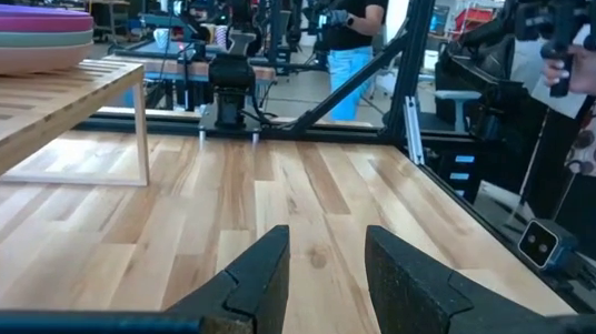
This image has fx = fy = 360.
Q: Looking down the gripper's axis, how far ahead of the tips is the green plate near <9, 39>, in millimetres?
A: 218 millimetres
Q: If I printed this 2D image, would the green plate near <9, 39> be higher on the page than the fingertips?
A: yes
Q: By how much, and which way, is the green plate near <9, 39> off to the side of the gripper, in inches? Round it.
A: 10 inches to the left
